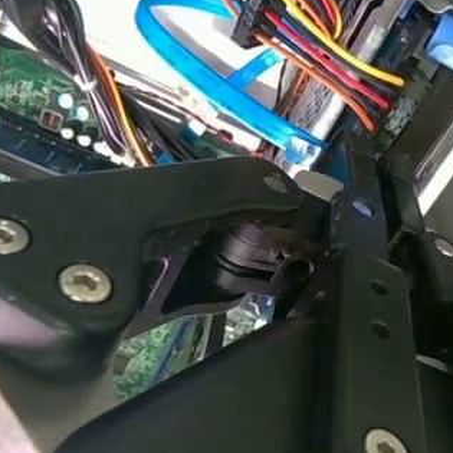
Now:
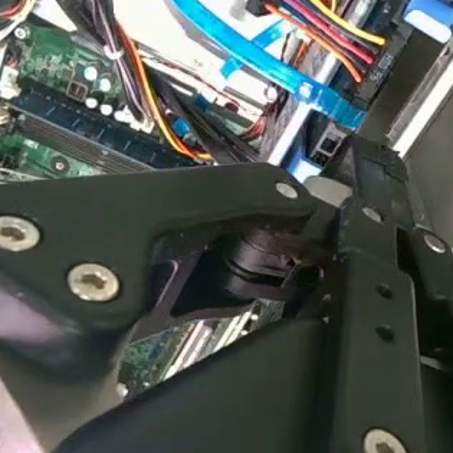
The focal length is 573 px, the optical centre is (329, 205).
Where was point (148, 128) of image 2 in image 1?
[130, 162]
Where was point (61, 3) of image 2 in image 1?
[19, 28]
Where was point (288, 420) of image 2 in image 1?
on the gripper
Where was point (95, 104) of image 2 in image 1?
[72, 134]
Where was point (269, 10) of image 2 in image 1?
[260, 41]
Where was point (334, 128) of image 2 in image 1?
hidden
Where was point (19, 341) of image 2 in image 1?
on the gripper
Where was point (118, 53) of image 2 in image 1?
[90, 83]
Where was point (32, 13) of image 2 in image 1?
out of view
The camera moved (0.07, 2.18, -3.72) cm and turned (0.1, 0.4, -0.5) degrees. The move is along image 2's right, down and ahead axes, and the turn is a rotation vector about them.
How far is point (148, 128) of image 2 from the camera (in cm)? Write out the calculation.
In image 1: (130, 162)
Lens distortion: small
Without the rotation = (130, 162) rotated by (-0.1, -0.4, 0.5) degrees = (126, 161)
Disparity in y = 161 - 128 = 33 px
Pixels from centre = 161 - 205 = -44 px
Depth = (focal length * move down - pixels from centre * move ahead) / disparity = (573 * 2.18 - (-44) * (-3.72)) / 33 = (1249.14 - 163.68) / 33 = 1085.46 / 33 = 32.9 cm
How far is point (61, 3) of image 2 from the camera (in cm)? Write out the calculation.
In image 1: (19, 28)
Lens distortion: small
Without the rotation = (19, 28) rotated by (-0.1, -0.4, 0.5) degrees = (16, 26)
Disparity in x = 16 - 61 = -45 px
Pixels from centre = 16 - 329 = -313 px
Depth = (focal length * move right - pixels from centre * move ahead) / disparity = (573 * 0.07 - (-313) * (-3.72)) / (-45) = (40.11 - 1164.36) / (-45) = -1124.25 / (-45) = 25.0 cm
